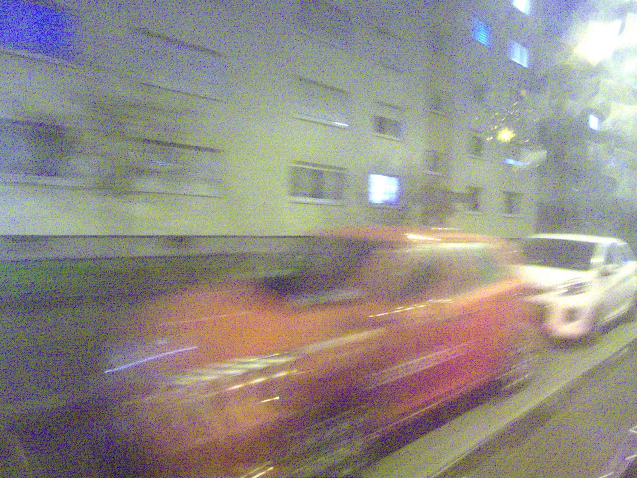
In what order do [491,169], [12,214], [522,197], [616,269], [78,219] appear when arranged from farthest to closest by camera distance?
[522,197] > [491,169] > [78,219] > [12,214] > [616,269]

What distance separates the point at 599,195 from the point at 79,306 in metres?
42.4

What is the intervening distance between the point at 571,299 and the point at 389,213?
11.1m

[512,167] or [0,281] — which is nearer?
[0,281]

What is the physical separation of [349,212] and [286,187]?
2929mm

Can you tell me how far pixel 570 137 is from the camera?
31831 millimetres

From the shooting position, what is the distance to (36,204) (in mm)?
9318

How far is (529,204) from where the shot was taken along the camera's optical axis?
911 inches

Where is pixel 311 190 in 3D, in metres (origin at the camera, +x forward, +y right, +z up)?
(14.51, -0.26, 1.73)

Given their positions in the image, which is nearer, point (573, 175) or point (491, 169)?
point (491, 169)

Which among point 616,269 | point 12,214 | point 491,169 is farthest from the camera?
point 491,169

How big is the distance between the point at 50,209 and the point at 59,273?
2.80m

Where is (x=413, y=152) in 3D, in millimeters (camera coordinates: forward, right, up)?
(16923, 4100, 3583)

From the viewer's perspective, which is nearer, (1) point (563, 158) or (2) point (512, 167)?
(2) point (512, 167)

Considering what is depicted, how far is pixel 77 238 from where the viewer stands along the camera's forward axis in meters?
9.92

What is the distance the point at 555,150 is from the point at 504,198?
12.9 m

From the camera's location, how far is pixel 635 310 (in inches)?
268

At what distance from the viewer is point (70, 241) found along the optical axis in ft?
32.4

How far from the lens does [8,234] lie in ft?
29.7

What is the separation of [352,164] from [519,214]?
43.4ft

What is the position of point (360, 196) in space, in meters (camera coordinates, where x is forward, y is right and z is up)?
(15.29, 1.65, 1.56)

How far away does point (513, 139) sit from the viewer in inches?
865

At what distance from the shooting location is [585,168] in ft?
111
